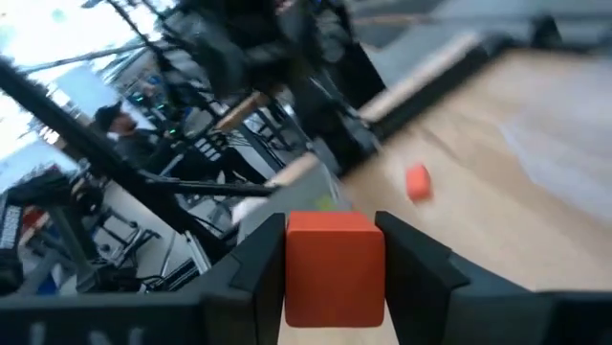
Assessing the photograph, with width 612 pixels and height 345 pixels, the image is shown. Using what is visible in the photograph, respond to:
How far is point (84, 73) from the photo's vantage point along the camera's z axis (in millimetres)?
3812

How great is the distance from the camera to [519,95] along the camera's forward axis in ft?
1.593

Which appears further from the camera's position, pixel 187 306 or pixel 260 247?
pixel 260 247

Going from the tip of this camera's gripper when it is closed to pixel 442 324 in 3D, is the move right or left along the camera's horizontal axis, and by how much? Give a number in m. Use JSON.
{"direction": "right", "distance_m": 0.018}

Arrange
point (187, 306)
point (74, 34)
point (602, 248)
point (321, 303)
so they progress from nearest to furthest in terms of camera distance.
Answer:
point (187, 306)
point (321, 303)
point (602, 248)
point (74, 34)

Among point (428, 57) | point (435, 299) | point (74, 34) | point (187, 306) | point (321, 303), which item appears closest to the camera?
point (187, 306)

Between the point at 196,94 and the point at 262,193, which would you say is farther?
the point at 262,193

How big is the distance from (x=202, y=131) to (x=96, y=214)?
2.259m

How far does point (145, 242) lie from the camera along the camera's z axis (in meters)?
3.627

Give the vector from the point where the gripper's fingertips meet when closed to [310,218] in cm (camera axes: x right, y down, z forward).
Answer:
(-0.9, -0.3, -0.8)

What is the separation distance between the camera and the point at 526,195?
1.184 ft

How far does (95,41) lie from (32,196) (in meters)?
4.149

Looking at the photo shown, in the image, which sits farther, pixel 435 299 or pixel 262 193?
pixel 262 193

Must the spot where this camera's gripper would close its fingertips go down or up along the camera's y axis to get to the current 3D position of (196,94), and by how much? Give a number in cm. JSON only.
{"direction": "up", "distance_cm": 8.9}

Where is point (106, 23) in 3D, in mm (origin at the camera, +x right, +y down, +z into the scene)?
(-2455, -1804, 3796)

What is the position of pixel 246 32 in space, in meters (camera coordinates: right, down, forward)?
(-0.054, -0.127, 0.286)

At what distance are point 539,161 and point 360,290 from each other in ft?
1.341

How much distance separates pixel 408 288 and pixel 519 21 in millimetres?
2931

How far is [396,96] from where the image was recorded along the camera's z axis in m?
0.721

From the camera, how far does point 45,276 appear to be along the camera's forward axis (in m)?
2.967

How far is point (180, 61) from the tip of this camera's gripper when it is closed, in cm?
23.9

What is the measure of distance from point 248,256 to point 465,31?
3.217 meters

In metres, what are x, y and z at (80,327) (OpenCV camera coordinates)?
(-0.025, 0.018, 0.034)

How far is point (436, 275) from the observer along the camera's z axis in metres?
0.064

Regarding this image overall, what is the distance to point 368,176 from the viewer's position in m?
0.583

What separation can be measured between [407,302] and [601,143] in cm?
42.0

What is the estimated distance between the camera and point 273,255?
0.074 meters
